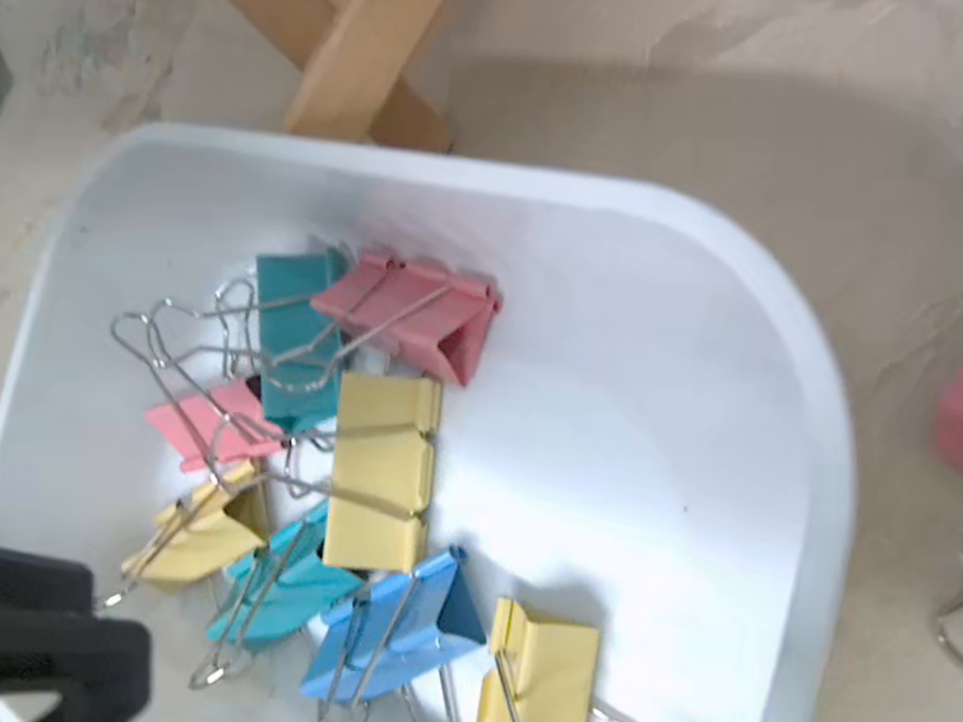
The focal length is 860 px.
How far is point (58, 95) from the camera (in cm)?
42.1
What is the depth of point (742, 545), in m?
0.196
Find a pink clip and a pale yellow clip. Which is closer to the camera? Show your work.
Pink clip: pixel (425, 310), depth ≈ 24.0 cm
Pale yellow clip: pixel (221, 522), depth ≈ 27.1 cm
Comparison: 24.0 < 27.1
Answer: pink clip
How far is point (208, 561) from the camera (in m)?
0.285
